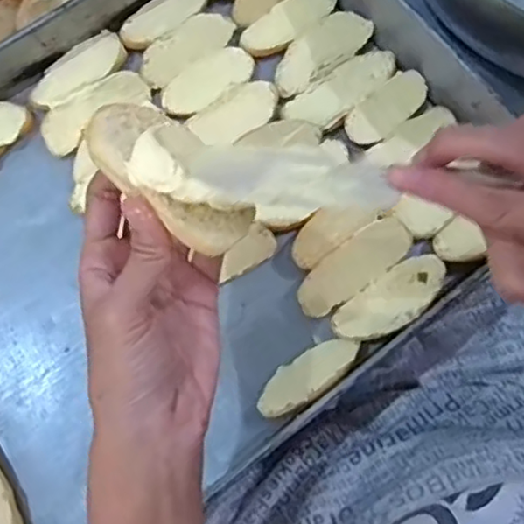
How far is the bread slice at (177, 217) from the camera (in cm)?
28.8
